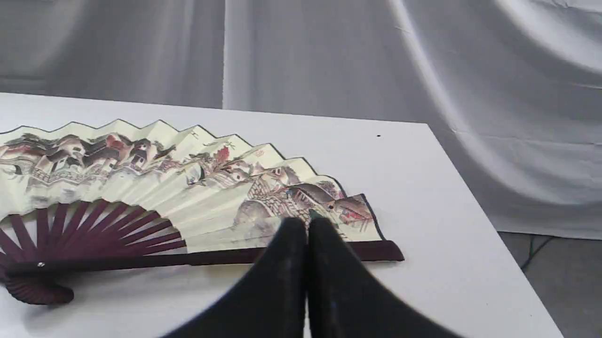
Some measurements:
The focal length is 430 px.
In camera coordinates, the fan at (141, 188) has a depth of 46.3 cm.
The camera sees point (158, 222) at a depth of 40.9 cm.
Checking point (138, 222) against point (494, 201), the farther from the camera turns out to be point (494, 201).
The depth of point (471, 108) is 146.3 cm.
Point (494, 201) and the fan at (141, 188) sit about 148.4 cm from each other.
